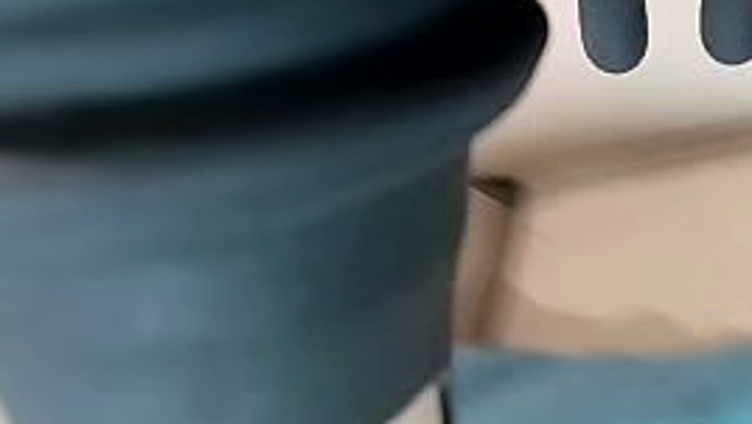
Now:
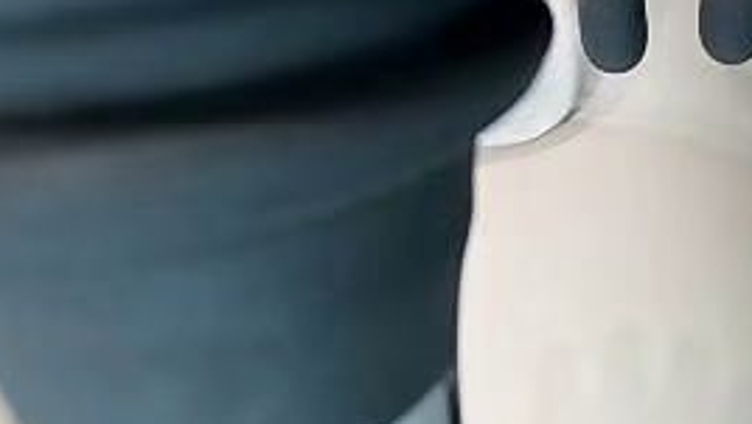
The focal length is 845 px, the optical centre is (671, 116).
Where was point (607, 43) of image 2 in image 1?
on the gripper
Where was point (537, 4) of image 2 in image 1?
on the gripper
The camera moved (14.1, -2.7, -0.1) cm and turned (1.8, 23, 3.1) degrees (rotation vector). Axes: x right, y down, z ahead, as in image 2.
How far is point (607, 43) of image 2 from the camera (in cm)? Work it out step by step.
In image 1: it moves with the camera, so can't triangulate
Estimated depth ≈ 17.0 cm
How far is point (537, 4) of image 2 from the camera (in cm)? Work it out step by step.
In image 1: it moves with the camera, so can't triangulate
Estimated depth ≈ 6.6 cm
